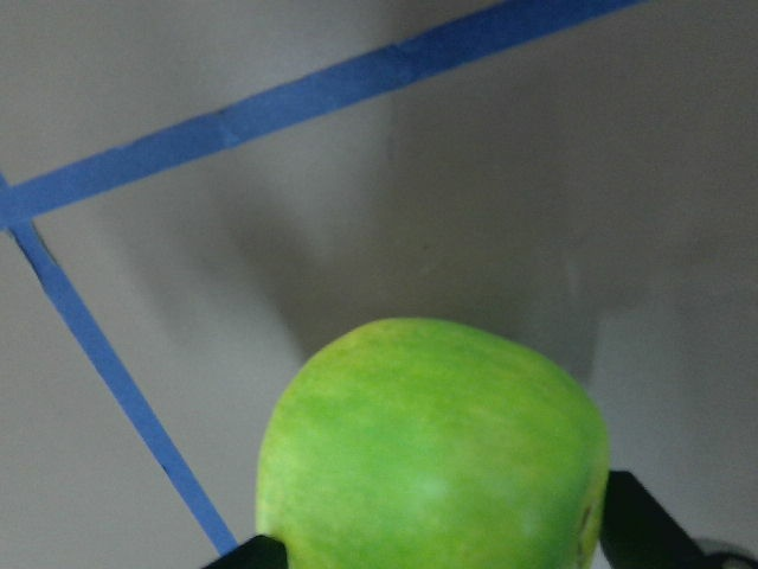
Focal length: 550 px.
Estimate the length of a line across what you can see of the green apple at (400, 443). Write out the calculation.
True size ≈ 8.7 cm
Edges: (263, 443), (606, 443)
Size in the image = 606 - 263 = 343 px
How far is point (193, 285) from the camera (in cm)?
16.0
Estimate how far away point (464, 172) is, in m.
0.14
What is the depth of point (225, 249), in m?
0.15
